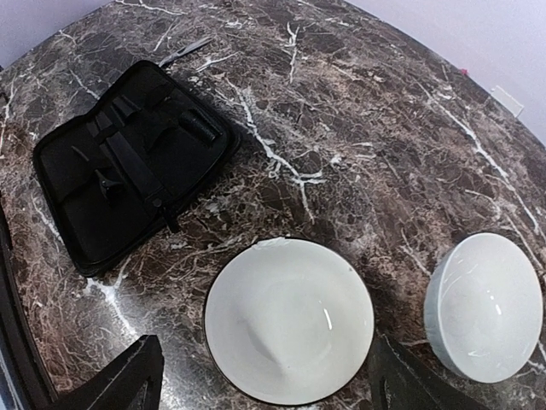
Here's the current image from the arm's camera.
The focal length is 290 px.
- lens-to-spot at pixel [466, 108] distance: 343mm
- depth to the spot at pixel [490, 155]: 306mm
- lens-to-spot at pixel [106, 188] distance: 269mm
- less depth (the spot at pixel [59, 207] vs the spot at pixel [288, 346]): the spot at pixel [288, 346]
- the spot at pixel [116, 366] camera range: 68mm
